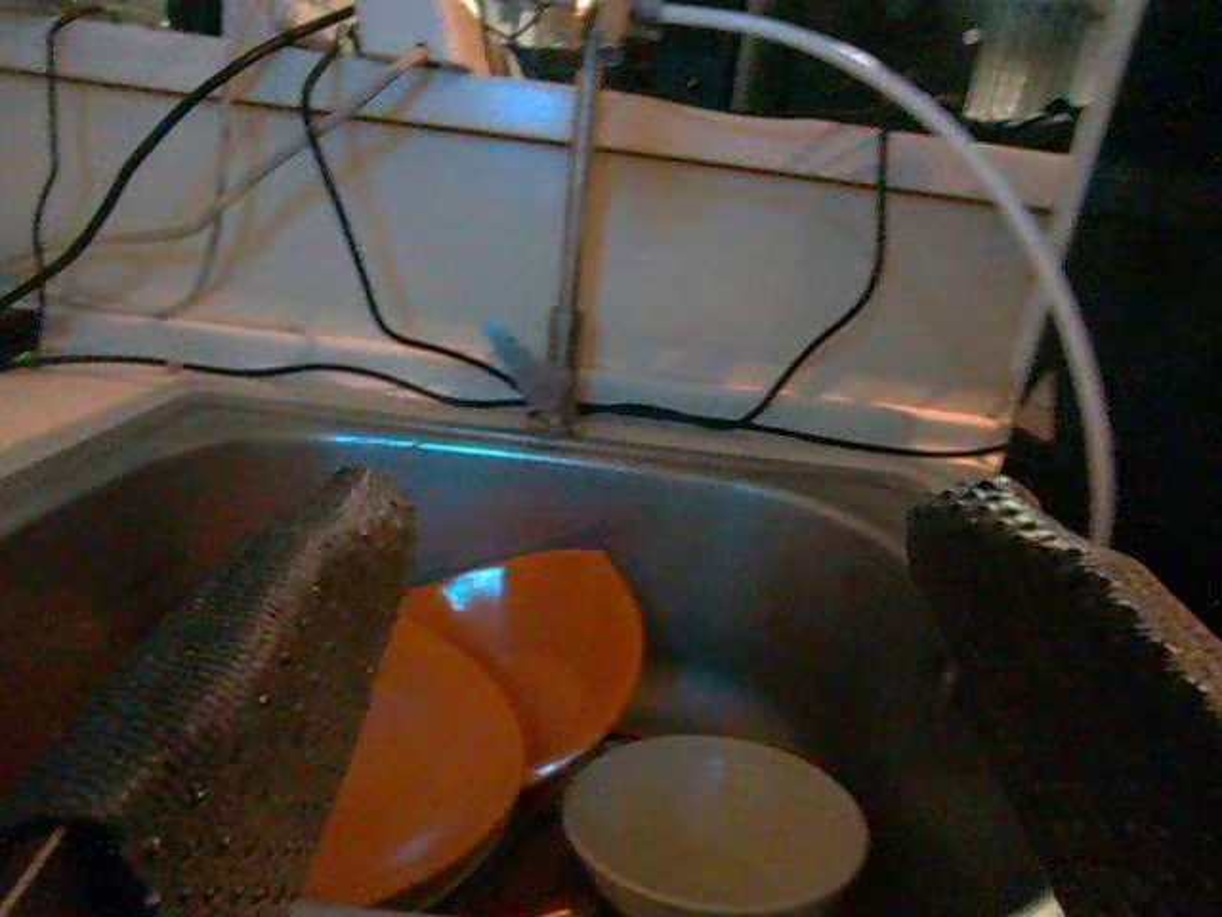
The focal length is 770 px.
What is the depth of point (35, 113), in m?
0.542
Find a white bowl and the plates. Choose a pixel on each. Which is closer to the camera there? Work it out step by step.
White bowl: pixel (711, 828), depth ≈ 44.3 cm
Plates: pixel (518, 669), depth ≈ 52.1 cm
Comparison: 44.3 < 52.1
Answer: white bowl
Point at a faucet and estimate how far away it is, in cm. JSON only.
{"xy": [569, 230], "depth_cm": 52.8}
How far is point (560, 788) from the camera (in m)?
0.456
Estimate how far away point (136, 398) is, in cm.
53.8
